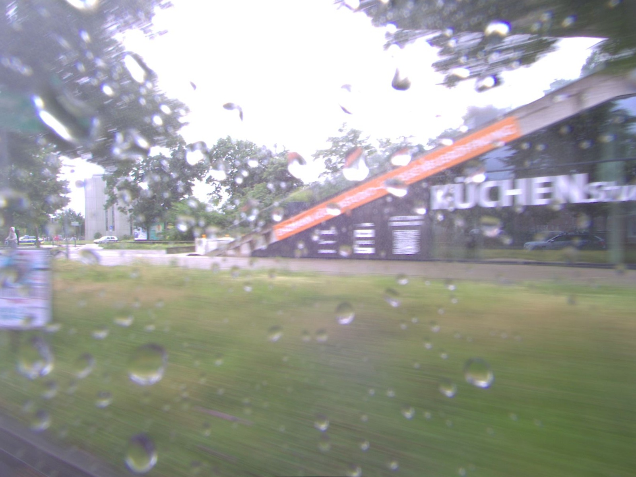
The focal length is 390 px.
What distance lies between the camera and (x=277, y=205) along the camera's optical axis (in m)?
49.1

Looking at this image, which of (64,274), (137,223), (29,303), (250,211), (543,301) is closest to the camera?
(29,303)

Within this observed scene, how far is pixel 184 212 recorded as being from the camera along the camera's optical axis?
50358 millimetres

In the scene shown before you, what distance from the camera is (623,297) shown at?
7013 mm

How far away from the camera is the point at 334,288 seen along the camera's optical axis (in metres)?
8.47

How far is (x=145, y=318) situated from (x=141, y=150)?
3.59 metres

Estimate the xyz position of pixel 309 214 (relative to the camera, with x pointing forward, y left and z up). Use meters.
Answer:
(19.46, 0.42, 1.14)

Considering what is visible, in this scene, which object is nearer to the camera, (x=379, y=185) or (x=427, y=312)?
(x=427, y=312)

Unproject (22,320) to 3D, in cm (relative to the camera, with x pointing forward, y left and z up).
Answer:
(444, 338, -90)

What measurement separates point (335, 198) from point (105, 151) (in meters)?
12.4

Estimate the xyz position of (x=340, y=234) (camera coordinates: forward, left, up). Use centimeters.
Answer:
(1847, -107, 18)

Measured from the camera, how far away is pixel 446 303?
6350 millimetres

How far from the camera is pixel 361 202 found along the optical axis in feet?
58.4

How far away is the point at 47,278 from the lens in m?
4.47

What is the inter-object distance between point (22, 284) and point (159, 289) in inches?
147

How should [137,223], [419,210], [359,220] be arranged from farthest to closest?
1. [137,223]
2. [359,220]
3. [419,210]

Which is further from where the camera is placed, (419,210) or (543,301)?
(419,210)

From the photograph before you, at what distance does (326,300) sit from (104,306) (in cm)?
385

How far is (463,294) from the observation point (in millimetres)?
7164

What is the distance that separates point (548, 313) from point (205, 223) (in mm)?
49213

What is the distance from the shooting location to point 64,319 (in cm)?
582

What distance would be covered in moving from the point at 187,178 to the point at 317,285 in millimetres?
54735

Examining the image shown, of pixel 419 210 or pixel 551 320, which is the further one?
pixel 419 210
